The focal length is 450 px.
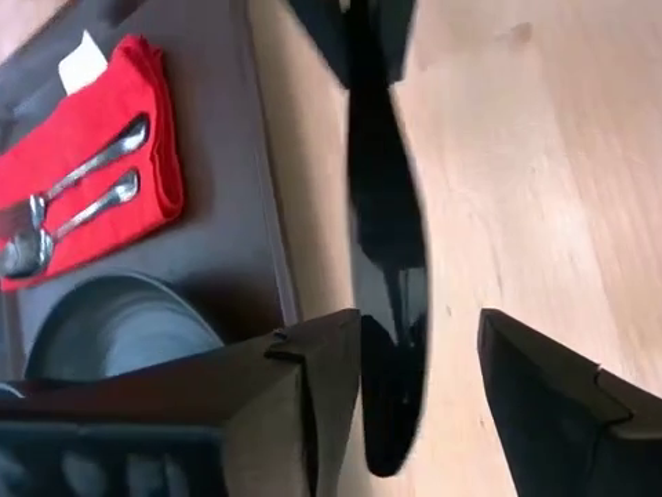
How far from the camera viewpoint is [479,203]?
18.1 centimetres

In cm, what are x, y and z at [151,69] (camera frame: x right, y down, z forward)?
(-11.0, -11.0, 28.3)

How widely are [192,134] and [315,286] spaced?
0.417 feet

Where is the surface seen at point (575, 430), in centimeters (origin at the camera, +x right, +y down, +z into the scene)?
(3.5, 2.6, 6.1)

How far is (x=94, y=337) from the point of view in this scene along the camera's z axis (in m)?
0.296

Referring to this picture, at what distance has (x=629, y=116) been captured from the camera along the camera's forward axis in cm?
15.1

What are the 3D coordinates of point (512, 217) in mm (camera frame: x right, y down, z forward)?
(72, -12, 173)

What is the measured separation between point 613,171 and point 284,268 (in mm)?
141

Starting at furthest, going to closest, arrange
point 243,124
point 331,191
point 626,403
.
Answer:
point 243,124 → point 331,191 → point 626,403

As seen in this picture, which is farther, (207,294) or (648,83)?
(207,294)

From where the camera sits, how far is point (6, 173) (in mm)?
387

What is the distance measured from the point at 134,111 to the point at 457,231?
216 mm

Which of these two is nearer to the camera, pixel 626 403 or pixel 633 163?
pixel 626 403

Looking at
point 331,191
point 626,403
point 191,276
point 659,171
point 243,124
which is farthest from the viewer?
point 191,276

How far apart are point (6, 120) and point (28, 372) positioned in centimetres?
21.9

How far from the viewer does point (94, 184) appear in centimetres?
32.2

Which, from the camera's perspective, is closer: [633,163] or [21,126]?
[633,163]

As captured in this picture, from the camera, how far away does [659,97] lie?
146mm

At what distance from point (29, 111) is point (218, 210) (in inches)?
9.03

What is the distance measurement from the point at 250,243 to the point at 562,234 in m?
0.157

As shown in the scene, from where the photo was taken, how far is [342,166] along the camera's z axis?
0.719 feet

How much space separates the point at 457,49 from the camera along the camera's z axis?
187mm

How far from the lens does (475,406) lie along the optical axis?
0.179 metres
